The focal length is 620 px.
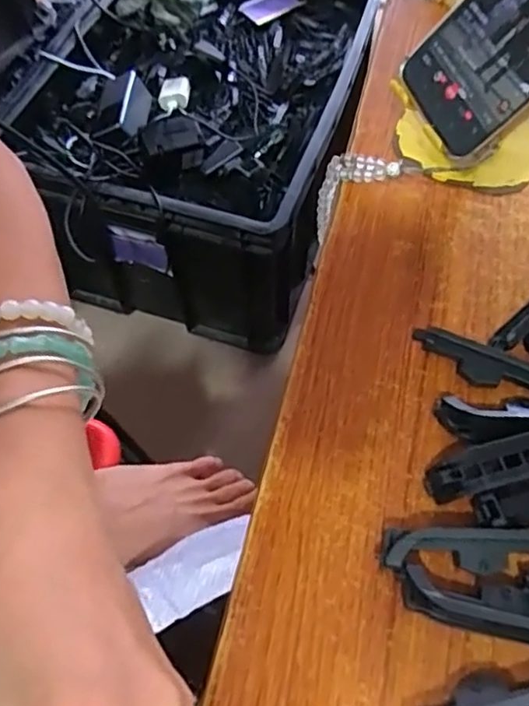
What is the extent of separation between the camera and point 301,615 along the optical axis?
0.854ft

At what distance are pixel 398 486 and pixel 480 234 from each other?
0.524ft

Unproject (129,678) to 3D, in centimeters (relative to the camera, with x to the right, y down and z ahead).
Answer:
(-3.4, 8.1, 16.8)

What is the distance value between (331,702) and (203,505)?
0.790ft

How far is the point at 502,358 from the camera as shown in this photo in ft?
0.961

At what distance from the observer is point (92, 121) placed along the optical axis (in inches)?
35.18

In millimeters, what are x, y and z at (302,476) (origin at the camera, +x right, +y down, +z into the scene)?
(17, 55, 287)

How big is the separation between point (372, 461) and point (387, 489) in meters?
0.014

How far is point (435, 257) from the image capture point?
1.138 ft

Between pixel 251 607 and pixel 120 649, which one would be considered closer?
pixel 120 649

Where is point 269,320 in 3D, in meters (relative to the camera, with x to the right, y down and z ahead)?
(0.008, -0.051, 0.943)

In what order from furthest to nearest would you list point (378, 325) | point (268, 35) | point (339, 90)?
1. point (268, 35)
2. point (339, 90)
3. point (378, 325)

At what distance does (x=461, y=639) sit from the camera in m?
0.255

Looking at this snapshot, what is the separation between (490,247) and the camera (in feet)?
1.144

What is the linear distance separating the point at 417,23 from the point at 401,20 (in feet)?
0.045

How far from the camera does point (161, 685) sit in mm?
171

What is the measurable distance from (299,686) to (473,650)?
0.069 meters

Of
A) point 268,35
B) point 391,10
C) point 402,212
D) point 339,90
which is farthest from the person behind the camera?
point 268,35

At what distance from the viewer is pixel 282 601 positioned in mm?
263

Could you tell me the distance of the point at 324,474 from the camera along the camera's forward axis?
0.941 feet

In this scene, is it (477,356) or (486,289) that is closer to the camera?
(477,356)

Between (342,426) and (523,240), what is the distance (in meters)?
0.159
